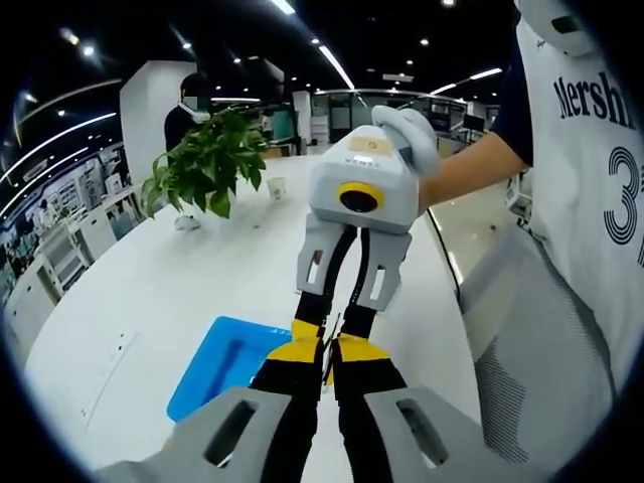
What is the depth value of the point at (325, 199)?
Looks like 13.6 cm.

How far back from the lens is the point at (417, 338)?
Looks like 26.6 cm.

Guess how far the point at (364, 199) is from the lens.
I'd say 11.8 cm.

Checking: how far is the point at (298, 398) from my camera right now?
Estimated at 5.6 cm.

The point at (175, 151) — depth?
It's 46.3 cm away.

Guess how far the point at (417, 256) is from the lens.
Maybe 43.1 cm.

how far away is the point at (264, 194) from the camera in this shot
Somewhere near 83.0 cm.

